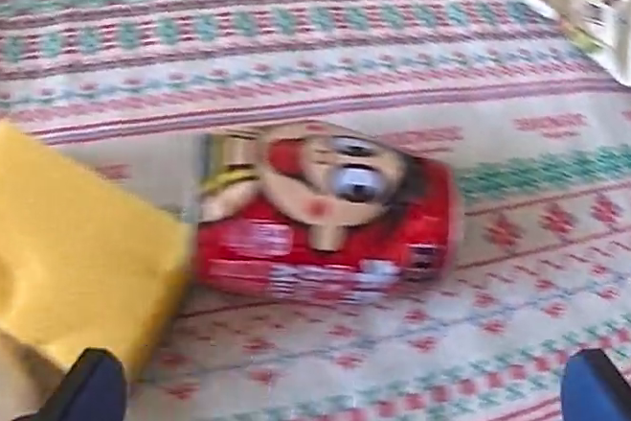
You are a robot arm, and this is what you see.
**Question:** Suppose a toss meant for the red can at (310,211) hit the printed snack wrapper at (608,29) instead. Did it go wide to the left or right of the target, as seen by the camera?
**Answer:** right

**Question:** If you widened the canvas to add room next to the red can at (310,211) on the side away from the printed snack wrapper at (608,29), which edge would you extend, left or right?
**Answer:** left

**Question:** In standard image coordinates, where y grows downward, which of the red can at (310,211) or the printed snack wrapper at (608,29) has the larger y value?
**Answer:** the red can

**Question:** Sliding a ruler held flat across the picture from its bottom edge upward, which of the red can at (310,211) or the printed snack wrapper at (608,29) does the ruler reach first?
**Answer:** the red can

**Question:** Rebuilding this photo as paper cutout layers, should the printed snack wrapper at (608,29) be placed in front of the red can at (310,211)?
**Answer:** no

